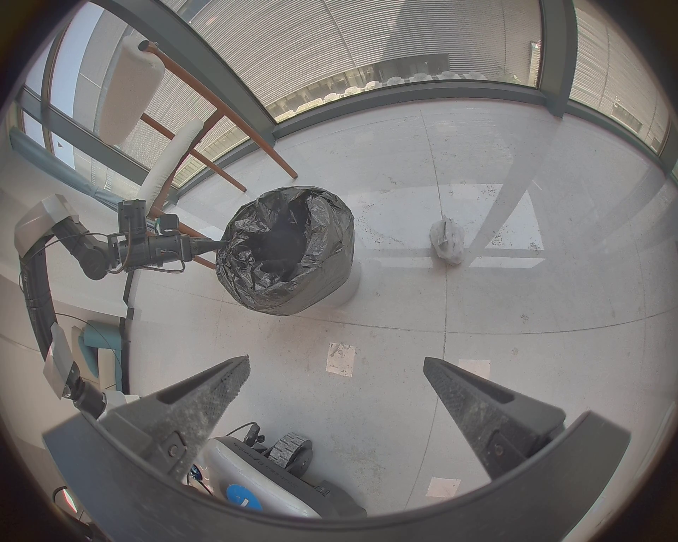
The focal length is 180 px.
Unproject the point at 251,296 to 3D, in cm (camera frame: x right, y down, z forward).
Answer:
(-14.0, 4.1, 28.1)

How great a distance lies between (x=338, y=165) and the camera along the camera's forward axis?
0.64 meters

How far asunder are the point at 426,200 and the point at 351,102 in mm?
642

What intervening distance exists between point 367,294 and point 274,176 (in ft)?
2.32

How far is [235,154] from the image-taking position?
3.335 feet

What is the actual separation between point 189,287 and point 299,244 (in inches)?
36.21

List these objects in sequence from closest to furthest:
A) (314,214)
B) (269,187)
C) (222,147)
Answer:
(314,214) → (269,187) → (222,147)

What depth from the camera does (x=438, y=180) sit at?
46.5cm

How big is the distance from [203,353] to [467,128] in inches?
55.12

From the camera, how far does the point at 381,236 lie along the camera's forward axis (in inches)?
19.32

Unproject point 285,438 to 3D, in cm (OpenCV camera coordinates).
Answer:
(-13.5, 43.5, 36.8)

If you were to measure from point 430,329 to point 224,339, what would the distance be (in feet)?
2.36

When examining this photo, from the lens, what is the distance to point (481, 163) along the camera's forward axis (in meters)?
0.42

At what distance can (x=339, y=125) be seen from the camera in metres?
0.72

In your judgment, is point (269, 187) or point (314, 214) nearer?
point (314, 214)

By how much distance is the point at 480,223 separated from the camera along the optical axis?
389 mm

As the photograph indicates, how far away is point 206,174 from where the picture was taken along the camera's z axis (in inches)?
46.41

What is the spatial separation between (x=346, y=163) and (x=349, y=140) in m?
0.14

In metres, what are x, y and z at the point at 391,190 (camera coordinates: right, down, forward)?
(0.165, -0.246, 0.517)

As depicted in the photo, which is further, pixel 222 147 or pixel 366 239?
pixel 222 147

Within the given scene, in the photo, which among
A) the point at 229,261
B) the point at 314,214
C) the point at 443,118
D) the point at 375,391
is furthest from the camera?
the point at 443,118

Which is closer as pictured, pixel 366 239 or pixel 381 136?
pixel 366 239

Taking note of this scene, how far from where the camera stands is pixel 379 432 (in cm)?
35.2
